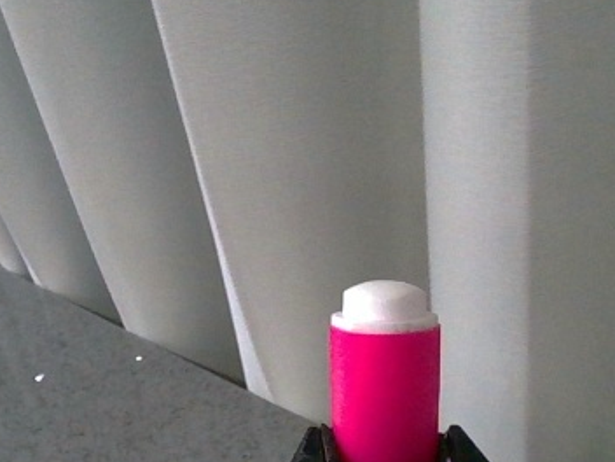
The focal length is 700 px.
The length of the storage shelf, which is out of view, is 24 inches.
camera to the pink pen near (386, 389) distance pls
(Unit: centimetres)
The camera depth at the pink pen near (386, 389) is 8.6 centimetres.
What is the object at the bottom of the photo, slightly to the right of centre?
It is a bright pink cylindrical object with a white, stepped top, resembling a marker or a small tube.
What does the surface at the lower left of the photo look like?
It is a grey, speckled surface with a couple of small bright spots on it.
Would you say the spot at (472, 21) is behind the spot at (381, 69), depth-wise, from the camera's view? True or false?
false
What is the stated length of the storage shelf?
24 inches
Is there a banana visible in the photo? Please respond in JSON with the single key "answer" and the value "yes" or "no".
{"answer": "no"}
